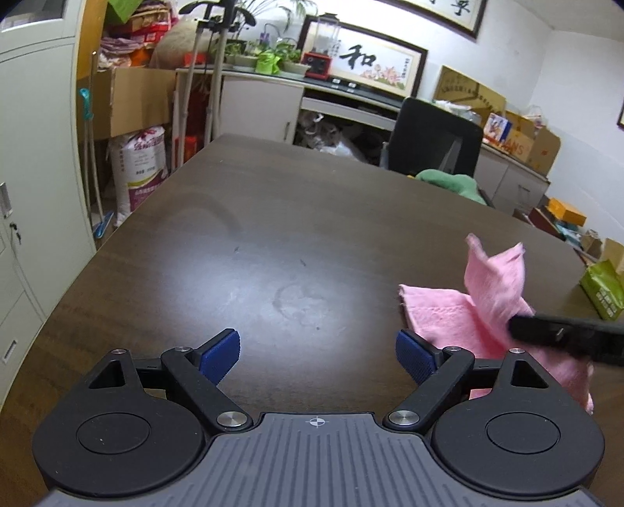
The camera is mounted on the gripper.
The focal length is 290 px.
Which has the larger distance to the camera, the surface at (492,253) or the surface at (422,296)? Use a full sentence.
=> Of the surface at (492,253) and the surface at (422,296), the more remote from the camera is the surface at (492,253).
How far does the surface at (206,204) lie from the point of view of this shot? Tell me briefly.
=> The surface at (206,204) sits 302 mm from the camera.
please estimate depth for the surface at (206,67)
Use a full sentence.
=> The surface at (206,67) appears at a camera distance of 1155 mm.
Which sits in front relative to the camera, the surface at (89,243) or the surface at (348,121)? Use a full sentence.
=> Checking the surface at (89,243) against the surface at (348,121), the one with less depth is the surface at (89,243).
please estimate depth for the surface at (272,190)
Use a full sentence.
=> The photo places the surface at (272,190) at a depth of 359 mm.
